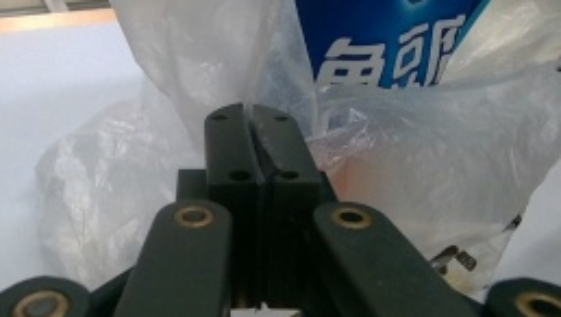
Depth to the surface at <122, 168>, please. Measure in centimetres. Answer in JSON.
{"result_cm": 30.1}
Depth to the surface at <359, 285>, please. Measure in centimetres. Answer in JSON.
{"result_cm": 6.4}
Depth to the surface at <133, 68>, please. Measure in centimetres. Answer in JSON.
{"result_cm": 42.8}
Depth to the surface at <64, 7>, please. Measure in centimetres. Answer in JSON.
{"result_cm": 163.9}
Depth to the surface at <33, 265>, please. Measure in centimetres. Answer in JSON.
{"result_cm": 26.2}
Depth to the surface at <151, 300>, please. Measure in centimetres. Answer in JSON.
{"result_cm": 5.8}
